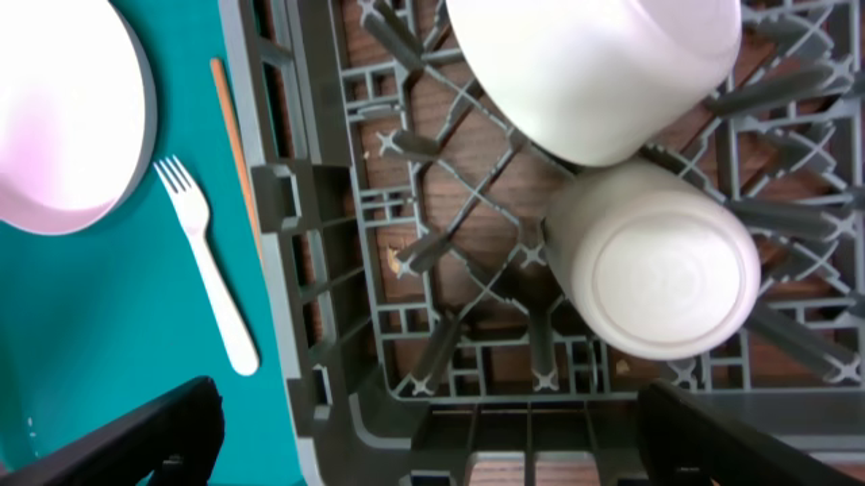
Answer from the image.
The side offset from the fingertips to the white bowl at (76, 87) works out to 25.4cm left.
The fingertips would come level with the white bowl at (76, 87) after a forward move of 25.5cm.
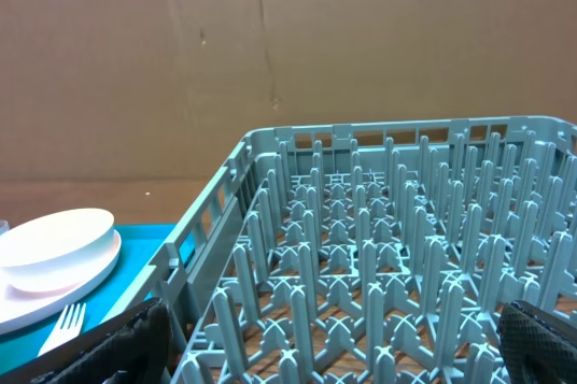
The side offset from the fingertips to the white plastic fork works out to 25.2cm left.
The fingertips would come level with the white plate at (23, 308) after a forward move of 19.2cm.
